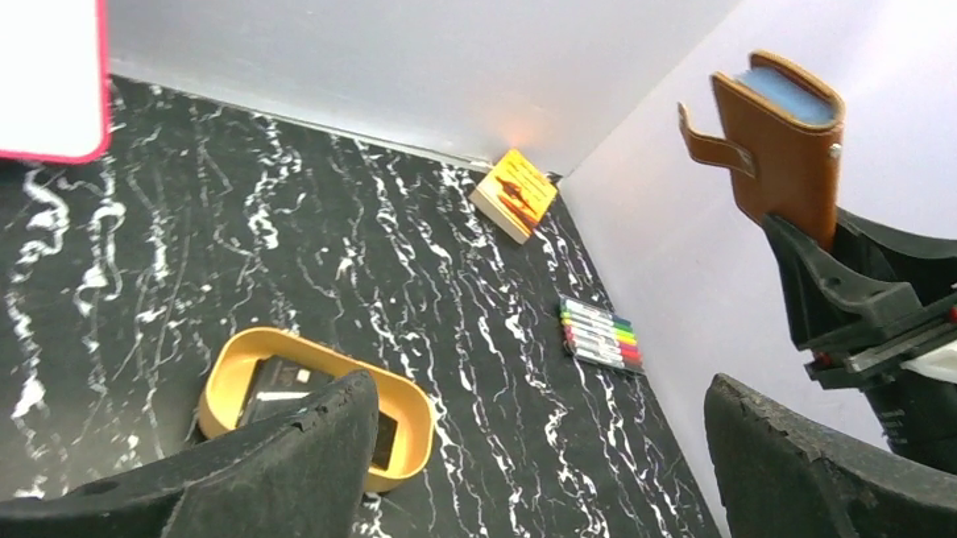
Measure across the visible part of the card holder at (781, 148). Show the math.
Real size ≈ 8.7 cm
Edge pixels: (714, 73), (836, 201)
Size in the image = √((836 - 714)² + (201 - 73)²) = 177 px
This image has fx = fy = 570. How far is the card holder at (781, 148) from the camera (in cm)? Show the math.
Depth = focal length · real size / size in the image = 570 · 8.7 / 177 = 28.0 cm
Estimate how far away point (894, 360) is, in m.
0.227
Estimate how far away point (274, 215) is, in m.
0.606
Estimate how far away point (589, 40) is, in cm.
81.5
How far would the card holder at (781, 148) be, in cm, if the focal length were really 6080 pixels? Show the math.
Depth = focal length · real size / size in the image = 6080 · 8.7 / 177 = 298.8 cm
